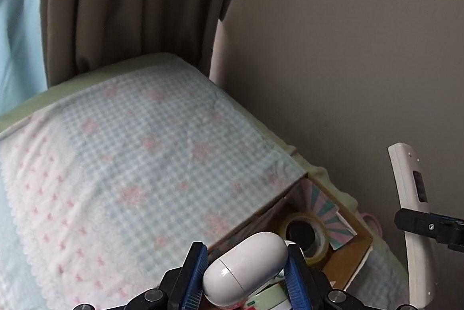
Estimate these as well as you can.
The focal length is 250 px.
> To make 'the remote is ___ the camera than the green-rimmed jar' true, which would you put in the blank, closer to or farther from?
closer to
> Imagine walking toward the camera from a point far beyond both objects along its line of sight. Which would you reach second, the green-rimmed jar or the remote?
the remote
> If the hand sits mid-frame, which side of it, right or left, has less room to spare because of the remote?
right
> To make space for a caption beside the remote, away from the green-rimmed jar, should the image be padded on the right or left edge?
right
